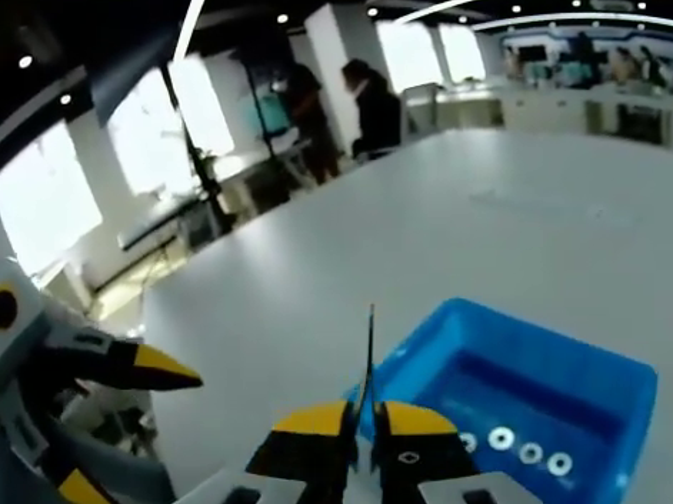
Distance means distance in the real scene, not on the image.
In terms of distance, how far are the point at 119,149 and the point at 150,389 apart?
415.5cm

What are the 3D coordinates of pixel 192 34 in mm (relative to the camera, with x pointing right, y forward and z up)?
(-1999, 2916, 2855)

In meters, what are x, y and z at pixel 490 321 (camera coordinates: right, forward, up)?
(0.109, 0.191, -0.050)

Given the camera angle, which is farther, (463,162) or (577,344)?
(463,162)

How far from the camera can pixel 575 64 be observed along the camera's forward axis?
2.788 m

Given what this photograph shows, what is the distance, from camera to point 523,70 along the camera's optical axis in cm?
342.2

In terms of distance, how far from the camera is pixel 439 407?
0.632 feet

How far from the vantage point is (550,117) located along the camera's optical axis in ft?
5.746

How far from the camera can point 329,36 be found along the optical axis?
3.074m

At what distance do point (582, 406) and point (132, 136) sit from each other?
435.1cm

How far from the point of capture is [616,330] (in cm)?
17.3

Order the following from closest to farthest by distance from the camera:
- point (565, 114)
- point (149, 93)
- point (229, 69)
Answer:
point (565, 114) < point (149, 93) < point (229, 69)

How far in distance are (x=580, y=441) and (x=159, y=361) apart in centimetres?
28.0

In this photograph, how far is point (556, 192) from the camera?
411 mm

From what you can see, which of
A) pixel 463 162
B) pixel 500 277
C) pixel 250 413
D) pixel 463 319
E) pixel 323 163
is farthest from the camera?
pixel 323 163

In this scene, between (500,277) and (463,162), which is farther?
(463,162)

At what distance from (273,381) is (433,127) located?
1805 mm

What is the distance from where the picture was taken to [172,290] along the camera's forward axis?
0.545m

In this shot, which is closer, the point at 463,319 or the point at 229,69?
the point at 463,319

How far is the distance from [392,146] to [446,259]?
148.9 centimetres

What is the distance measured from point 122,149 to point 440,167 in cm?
398.2

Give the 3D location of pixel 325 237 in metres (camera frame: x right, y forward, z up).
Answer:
(-0.020, 0.524, 0.024)

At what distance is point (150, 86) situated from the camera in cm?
295.2
